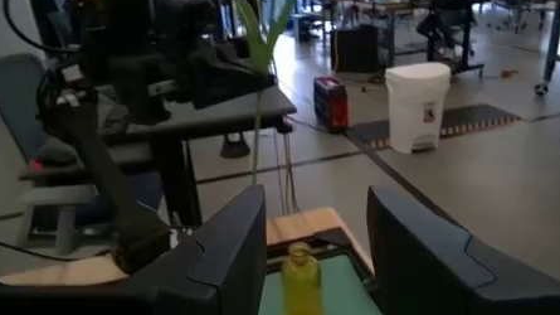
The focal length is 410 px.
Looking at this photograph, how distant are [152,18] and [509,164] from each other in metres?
2.97

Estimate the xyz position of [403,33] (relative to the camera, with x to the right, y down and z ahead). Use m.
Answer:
(1.683, -1.692, 5.446)

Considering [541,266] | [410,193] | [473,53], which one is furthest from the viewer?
[473,53]

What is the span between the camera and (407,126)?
9.907 ft

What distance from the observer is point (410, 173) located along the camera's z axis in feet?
9.28

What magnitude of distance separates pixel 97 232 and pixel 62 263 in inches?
27.86

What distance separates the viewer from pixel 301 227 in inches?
34.30

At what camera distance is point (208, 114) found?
1.19 meters

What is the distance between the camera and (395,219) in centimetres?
8.4

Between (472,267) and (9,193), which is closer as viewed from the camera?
(472,267)

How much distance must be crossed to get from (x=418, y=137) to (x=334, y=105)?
2.503ft

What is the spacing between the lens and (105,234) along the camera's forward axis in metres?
1.51

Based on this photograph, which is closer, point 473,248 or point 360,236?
point 473,248

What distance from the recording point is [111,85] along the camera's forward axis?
1.523 ft

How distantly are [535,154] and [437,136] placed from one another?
68.4 centimetres

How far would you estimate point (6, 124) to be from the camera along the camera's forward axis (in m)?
1.37

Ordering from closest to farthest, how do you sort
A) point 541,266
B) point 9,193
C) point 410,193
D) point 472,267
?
point 472,267 → point 541,266 → point 410,193 → point 9,193

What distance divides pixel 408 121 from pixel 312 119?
110.3 cm

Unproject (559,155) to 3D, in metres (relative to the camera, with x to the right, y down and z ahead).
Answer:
(1.996, -0.014, 2.885)

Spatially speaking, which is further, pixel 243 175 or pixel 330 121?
pixel 330 121

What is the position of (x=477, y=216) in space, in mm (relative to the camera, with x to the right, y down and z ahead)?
(1125, 331, 2330)

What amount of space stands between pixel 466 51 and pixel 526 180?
257.1 centimetres

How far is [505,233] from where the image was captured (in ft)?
7.11
